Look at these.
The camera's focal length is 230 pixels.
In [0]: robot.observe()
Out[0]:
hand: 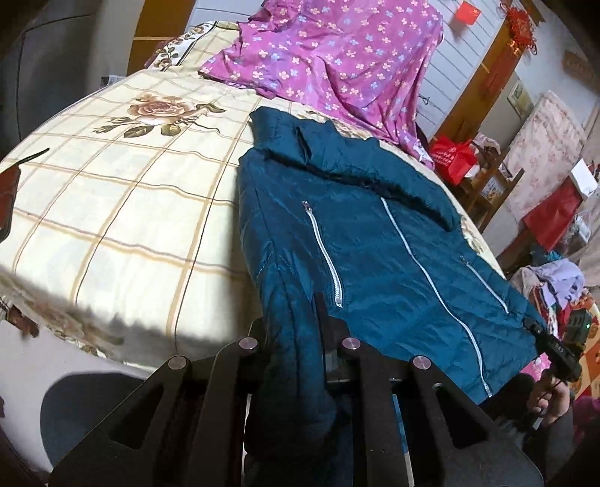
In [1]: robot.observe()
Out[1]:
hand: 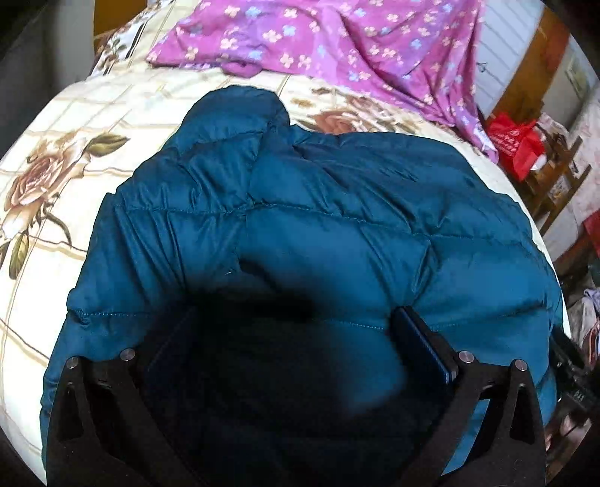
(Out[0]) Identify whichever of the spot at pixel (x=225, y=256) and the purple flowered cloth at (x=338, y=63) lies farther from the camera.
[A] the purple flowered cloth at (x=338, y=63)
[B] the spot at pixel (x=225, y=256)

[A] the purple flowered cloth at (x=338, y=63)

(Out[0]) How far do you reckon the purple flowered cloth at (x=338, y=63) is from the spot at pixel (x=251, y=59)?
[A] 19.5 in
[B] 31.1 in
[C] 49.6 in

[A] 19.5 in

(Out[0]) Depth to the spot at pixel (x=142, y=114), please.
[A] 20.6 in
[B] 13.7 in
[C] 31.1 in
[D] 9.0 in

[B] 13.7 in

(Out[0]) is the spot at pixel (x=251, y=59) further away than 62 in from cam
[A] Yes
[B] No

[B] No

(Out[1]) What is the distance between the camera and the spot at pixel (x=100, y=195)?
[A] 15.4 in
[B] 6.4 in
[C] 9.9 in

[B] 6.4 in

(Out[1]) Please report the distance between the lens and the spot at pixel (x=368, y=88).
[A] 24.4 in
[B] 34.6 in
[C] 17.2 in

[A] 24.4 in

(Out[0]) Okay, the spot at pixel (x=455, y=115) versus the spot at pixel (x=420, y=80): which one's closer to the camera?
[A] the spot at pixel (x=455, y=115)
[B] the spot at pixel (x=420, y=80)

[B] the spot at pixel (x=420, y=80)

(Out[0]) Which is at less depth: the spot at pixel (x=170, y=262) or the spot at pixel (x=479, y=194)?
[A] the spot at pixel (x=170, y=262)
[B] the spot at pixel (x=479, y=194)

[A] the spot at pixel (x=170, y=262)

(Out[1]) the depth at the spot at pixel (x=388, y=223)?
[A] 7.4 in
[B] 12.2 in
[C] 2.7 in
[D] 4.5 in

[D] 4.5 in

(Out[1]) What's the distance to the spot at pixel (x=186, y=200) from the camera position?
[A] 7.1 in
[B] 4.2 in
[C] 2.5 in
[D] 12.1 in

[B] 4.2 in

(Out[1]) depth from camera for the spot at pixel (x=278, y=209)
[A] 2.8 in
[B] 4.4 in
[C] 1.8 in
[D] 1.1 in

[B] 4.4 in

